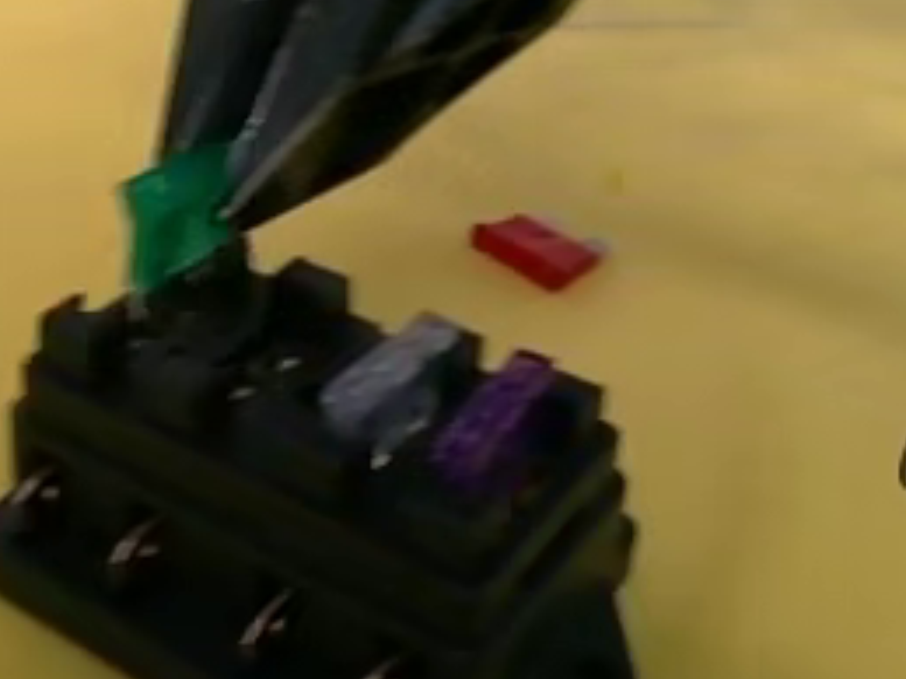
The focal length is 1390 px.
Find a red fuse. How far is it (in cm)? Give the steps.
Location: (526, 243)
Opposite edges: (473, 227), (587, 272)
Span in pixels = √((587 - 473)² + (272 - 227)²) = 123 px
True span ≈ 2.0 cm
Depth = focal length × true span / span in pixels = 1390 × 2.0 / 123 = 22.6 cm
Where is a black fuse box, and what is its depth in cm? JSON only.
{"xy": [407, 642], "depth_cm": 14.1}
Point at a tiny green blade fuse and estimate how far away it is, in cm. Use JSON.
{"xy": [176, 197], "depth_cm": 14.1}
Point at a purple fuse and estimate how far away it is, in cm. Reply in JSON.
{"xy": [477, 453], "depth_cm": 14.0}
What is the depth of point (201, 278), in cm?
15.7
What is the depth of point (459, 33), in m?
0.134
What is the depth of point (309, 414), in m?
0.146
